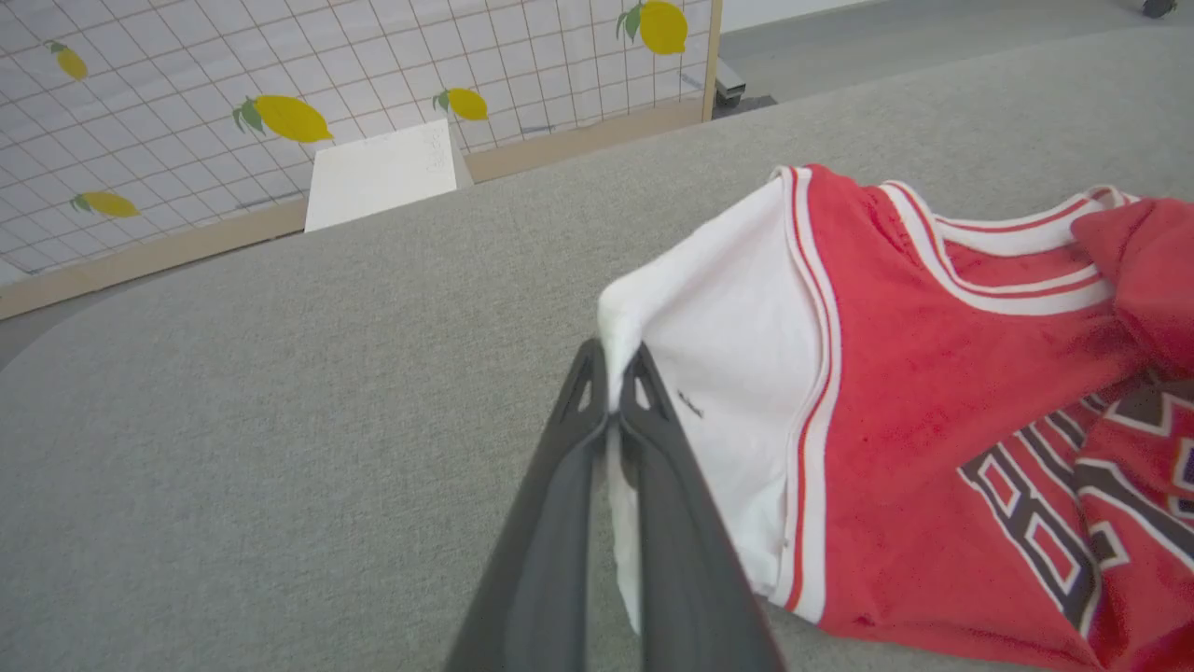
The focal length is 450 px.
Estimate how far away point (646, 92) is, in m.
0.794
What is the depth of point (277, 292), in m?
0.272
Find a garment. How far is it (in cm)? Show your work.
Location: (884, 339)
Edge pixels: (858, 636), (890, 182)
Span in the image = sqrt((890 - 858)^2 + (636 - 182)^2) = 455 px
Actual span ≈ 18.3 cm
Distance from the camera = focal length * actual span / span in the image = 450 * 18.3 / 455 = 18.1 cm
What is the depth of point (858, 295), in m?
0.185
